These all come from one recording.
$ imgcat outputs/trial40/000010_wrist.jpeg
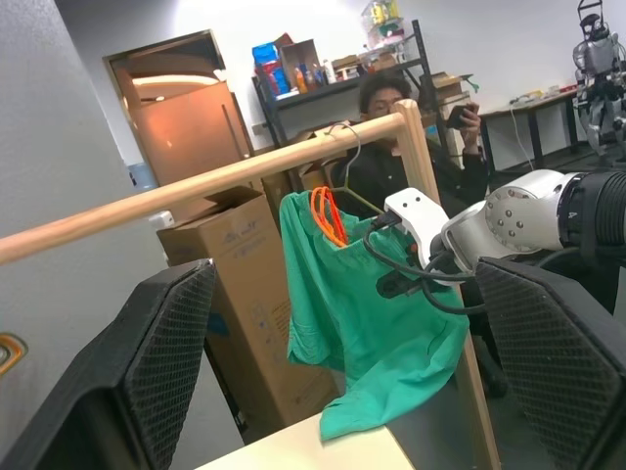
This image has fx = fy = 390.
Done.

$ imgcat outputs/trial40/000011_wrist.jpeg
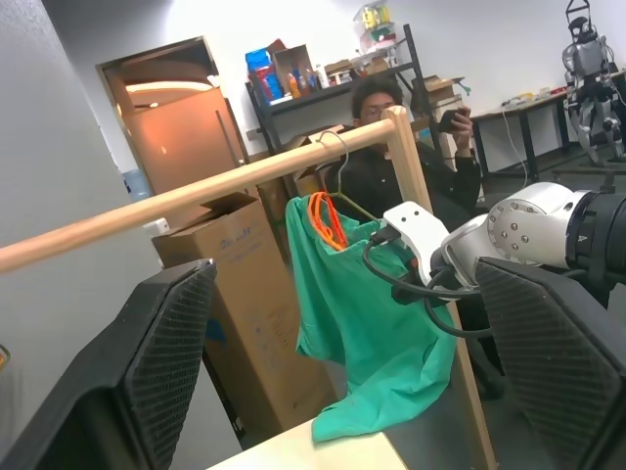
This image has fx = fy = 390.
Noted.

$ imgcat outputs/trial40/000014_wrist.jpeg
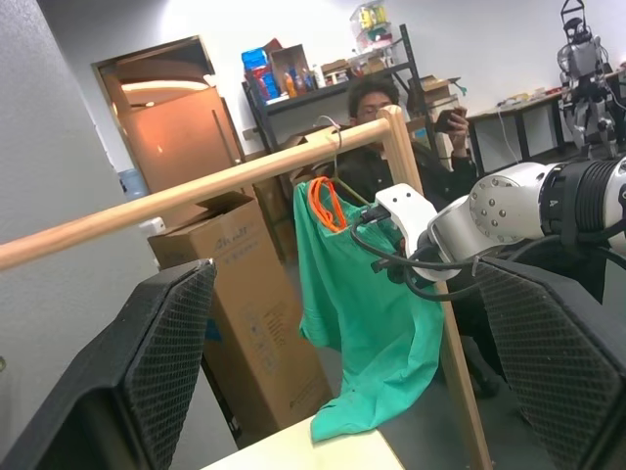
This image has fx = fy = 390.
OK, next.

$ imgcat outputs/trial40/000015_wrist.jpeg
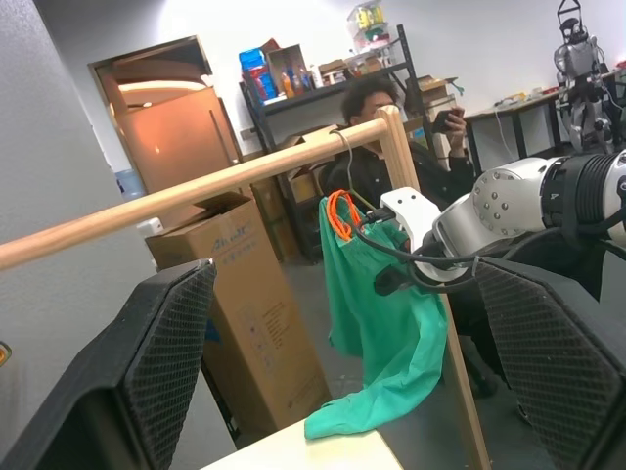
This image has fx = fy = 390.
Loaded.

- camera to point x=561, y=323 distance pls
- 2.7 inches
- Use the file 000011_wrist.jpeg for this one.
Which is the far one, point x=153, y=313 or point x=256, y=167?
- point x=256, y=167
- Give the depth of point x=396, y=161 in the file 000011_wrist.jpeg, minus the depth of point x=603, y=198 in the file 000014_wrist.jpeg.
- 11.3 inches
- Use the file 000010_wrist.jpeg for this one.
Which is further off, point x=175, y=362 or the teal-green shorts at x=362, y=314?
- the teal-green shorts at x=362, y=314
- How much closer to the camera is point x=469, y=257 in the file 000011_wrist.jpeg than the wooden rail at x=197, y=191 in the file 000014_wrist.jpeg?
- 7.3 inches
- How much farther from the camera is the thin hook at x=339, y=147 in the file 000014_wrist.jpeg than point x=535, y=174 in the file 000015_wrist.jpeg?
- 8.5 inches
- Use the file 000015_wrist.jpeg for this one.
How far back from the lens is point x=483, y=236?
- 12.8 inches
